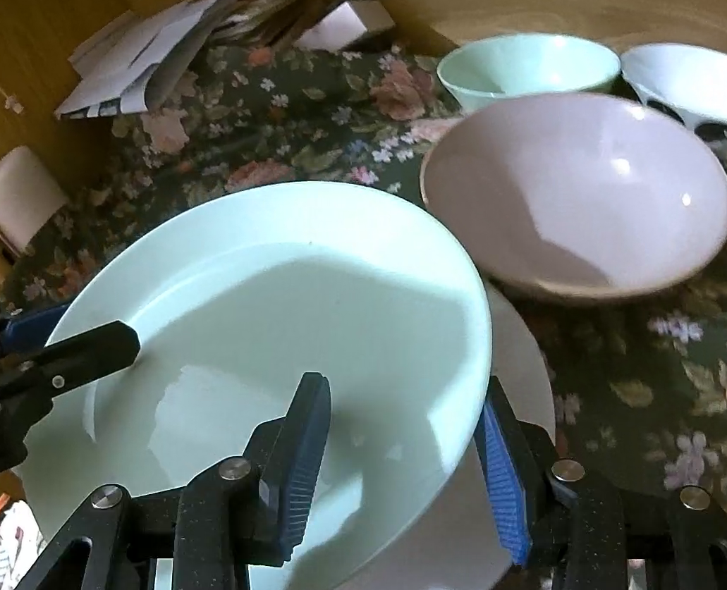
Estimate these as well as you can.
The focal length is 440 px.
[request] What is the depth value of the pale green plate at [268, 323]? (Use unknown if it's out of view.)
[reply] It's 166 mm away.
[request] distance between the surface at [395, 575] and the green bowl at [529, 69]? (Use unknown if it's out of view.)
[reply] About 383 mm apart.
[request] Judging by depth only, is the surface at [232, 278] nearer to the viewer than the surface at [503, 358]?
[reply] no
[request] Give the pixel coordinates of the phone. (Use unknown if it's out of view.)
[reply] unknown
[request] Give the depth of the surface at [639, 56] relative to the camera.
[reply] Maybe 264 mm.
[request] Where in the image can you see a white plate? (Use unknown if it's out of view.)
[reply] [479, 520]
